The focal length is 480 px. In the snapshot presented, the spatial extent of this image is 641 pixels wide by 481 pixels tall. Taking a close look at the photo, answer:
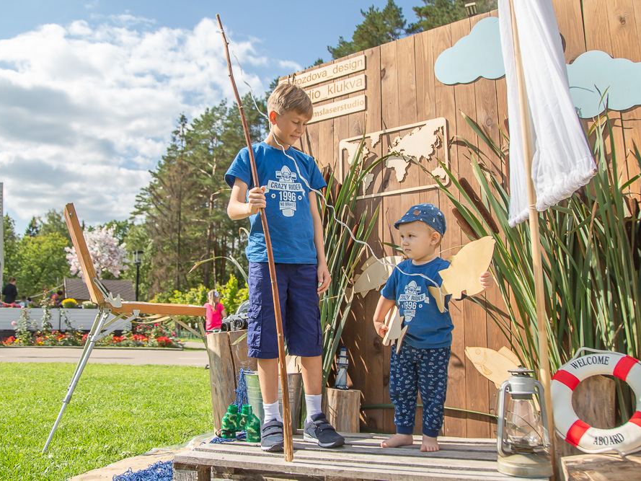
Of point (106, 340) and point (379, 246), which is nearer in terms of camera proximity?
point (379, 246)

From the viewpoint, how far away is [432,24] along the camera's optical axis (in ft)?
48.5

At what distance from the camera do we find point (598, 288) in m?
1.74

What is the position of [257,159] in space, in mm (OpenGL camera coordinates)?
(-274, 353, -2069)

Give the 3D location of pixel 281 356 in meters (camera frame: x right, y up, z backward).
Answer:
(-0.11, -0.34, -1.41)

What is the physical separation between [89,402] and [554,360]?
3669 millimetres

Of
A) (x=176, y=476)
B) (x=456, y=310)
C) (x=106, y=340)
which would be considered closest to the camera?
(x=176, y=476)

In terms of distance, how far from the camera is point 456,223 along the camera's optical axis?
8.11 feet

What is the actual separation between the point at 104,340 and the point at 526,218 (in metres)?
12.3

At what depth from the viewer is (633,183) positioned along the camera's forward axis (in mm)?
2012

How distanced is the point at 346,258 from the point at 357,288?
181 mm

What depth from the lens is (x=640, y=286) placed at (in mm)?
1688

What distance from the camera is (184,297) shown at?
1804cm

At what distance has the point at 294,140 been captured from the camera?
2.09 meters

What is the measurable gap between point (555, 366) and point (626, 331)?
0.95ft

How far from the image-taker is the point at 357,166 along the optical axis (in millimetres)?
2850

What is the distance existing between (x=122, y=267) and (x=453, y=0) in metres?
20.6

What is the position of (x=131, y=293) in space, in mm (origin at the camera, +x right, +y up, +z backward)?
(-8519, -2407, -21734)

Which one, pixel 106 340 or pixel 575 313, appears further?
pixel 106 340

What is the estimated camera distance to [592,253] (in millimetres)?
1745

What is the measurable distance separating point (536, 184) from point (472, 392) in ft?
3.93

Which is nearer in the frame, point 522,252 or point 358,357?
point 522,252

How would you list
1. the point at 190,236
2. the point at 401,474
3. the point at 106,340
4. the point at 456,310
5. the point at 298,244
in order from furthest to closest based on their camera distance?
the point at 190,236 > the point at 106,340 > the point at 456,310 > the point at 298,244 > the point at 401,474
